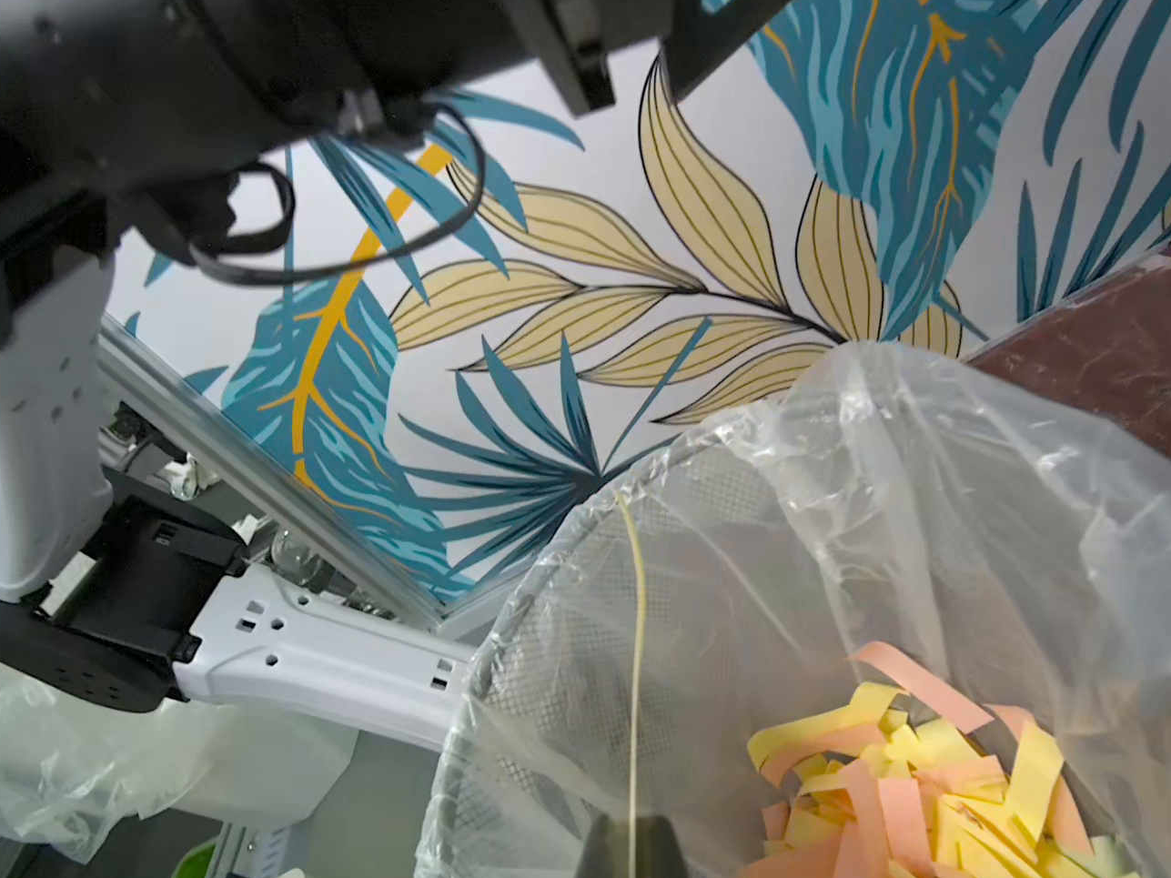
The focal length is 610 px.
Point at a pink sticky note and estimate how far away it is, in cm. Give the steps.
Location: (887, 658)
Opposite edges: (863, 647), (981, 724)
Span in pixels = sqrt((981 - 863)**2 + (724 - 647)**2) = 141 px
True span ~ 6.8 cm
Distance from the camera = focal length * true span / span in pixels = 610 * 6.8 / 141 = 29.4 cm
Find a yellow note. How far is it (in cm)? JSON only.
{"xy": [1038, 764], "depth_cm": 28.5}
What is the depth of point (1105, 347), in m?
0.50
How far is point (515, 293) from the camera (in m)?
0.54
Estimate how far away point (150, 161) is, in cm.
13.2
